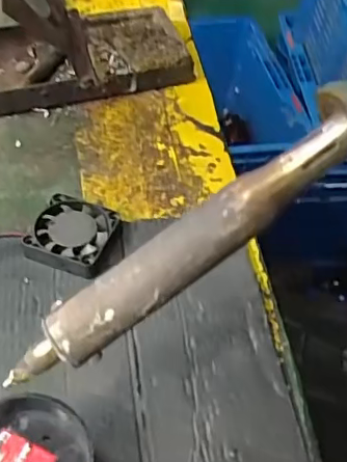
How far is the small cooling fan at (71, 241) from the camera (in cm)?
30.8
